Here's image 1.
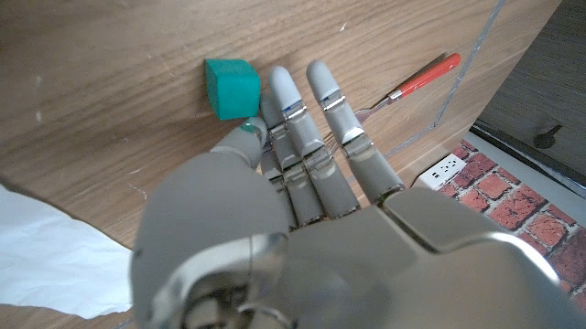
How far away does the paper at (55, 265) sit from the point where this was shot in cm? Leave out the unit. 13.4
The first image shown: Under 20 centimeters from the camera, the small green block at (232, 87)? yes
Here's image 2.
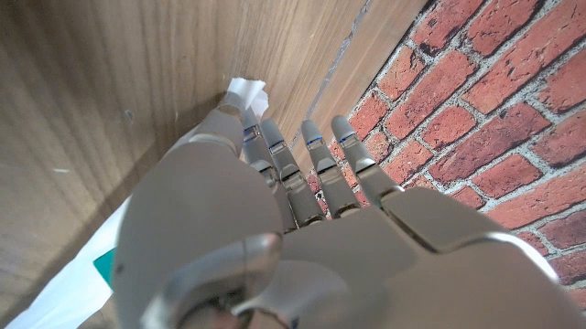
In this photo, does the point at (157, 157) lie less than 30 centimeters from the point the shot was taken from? yes
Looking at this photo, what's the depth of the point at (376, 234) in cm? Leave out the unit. 6.0
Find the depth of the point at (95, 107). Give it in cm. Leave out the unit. 7.6
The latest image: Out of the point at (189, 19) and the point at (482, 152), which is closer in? point at (189, 19)
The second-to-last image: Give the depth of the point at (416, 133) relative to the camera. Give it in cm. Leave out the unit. 30.8
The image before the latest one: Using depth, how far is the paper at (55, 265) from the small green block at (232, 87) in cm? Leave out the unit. 16.0
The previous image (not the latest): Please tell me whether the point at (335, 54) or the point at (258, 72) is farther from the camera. point at (335, 54)
